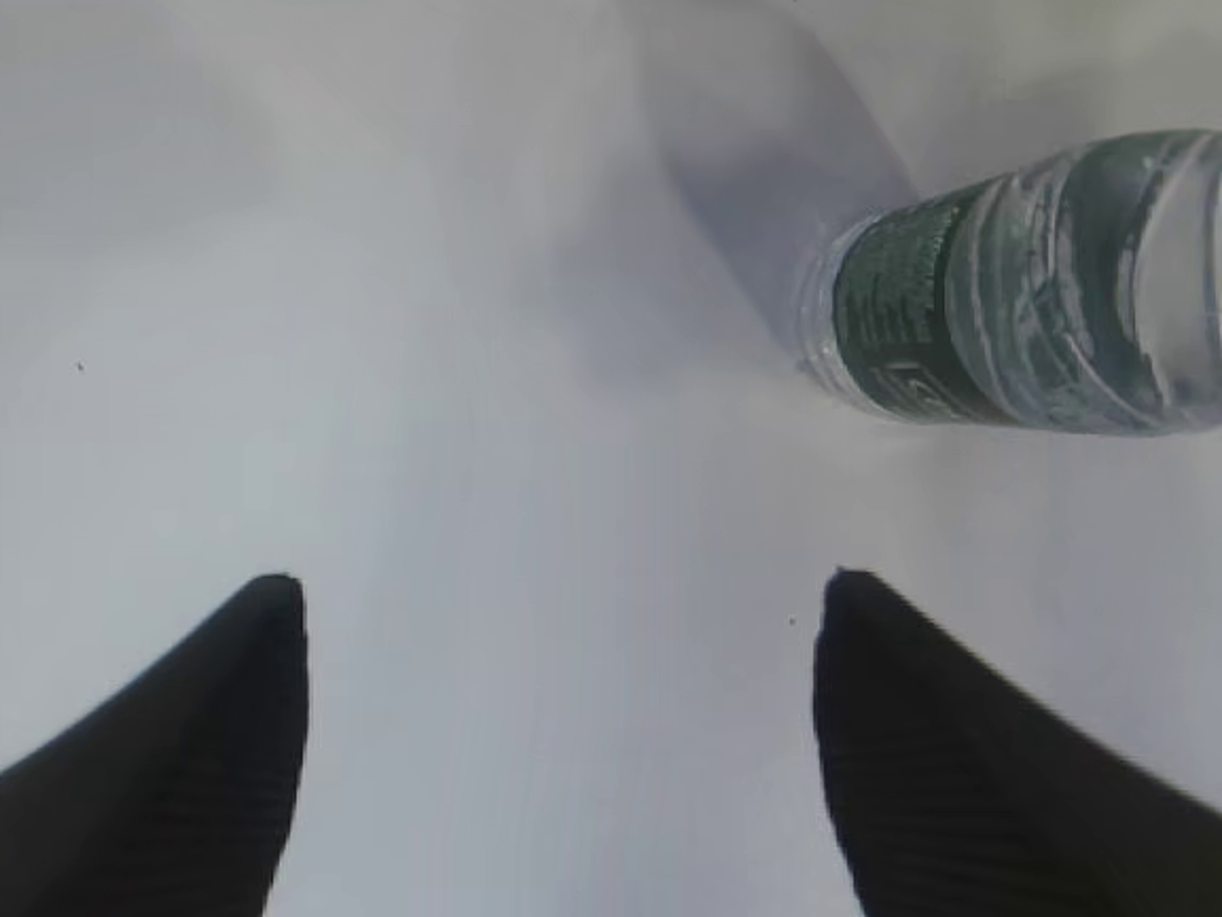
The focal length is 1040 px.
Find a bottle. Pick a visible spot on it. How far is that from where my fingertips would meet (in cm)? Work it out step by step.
Where the fingertips would meet: at (563, 648), depth ≈ 12.0 cm
Bottle: at (1040, 297), depth ≈ 19.1 cm
Forward = object depth − fingertip depth = 19.1 − 12.0 = 7.1 cm
Right of the fingertips ≈ 8.8 cm
Down from the fingertips ≈ -4.6 cm
Distance = √(forward² + right² + down²) = √(7.1² + 8.8² + (-4.6)²) = 12.2 cm
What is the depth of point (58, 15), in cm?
26.2
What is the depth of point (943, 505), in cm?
29.9
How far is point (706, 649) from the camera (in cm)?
28.7
